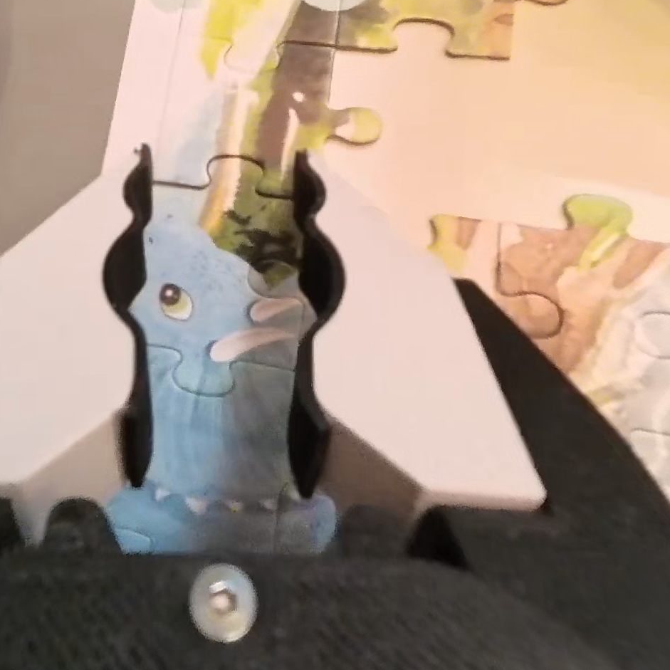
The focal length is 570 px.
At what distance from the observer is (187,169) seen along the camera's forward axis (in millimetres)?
152

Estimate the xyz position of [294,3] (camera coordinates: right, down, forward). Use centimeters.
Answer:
(-1.2, -9.8, 15.3)

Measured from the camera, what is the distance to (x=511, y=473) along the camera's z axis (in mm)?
74

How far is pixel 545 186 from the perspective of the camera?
0.516 ft

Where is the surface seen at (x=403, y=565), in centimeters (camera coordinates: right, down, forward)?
(0.5, 2.0, 6.1)

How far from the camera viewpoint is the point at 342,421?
0.247 ft

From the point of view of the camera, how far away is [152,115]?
151 millimetres

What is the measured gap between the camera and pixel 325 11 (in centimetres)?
15.3

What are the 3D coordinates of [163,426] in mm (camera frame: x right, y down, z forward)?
(-46, 22, 153)

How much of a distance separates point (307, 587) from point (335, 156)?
121 mm

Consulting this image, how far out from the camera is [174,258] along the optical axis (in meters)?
0.153

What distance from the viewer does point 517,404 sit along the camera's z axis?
0.081m

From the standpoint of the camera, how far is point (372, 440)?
74 millimetres
